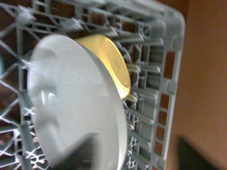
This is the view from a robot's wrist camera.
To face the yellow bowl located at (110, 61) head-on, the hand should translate 3.6 cm left and 0.4 cm up.
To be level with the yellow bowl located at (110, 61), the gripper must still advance 16.2 cm.
